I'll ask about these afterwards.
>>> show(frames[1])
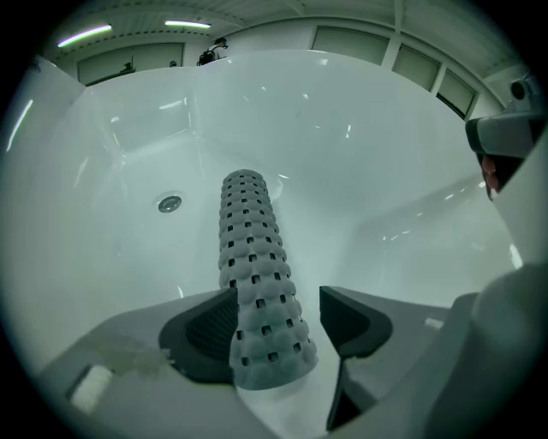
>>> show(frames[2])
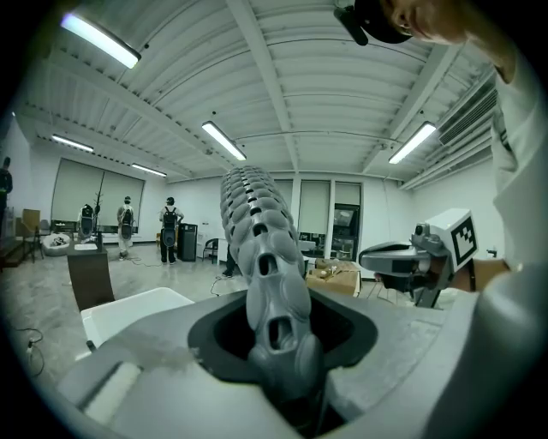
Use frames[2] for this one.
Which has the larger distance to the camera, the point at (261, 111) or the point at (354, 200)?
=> the point at (354, 200)
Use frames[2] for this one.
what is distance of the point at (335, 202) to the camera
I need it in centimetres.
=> about 316.4 centimetres
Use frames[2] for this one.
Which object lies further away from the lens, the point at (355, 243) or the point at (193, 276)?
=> the point at (355, 243)
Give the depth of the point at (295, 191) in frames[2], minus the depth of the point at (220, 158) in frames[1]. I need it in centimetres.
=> 285.6 centimetres
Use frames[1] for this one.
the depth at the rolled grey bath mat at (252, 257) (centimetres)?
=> about 15.9 centimetres
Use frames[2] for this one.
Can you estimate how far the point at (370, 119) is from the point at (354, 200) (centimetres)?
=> about 201.9 centimetres
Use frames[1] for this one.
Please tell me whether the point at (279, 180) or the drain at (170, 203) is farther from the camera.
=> the point at (279, 180)
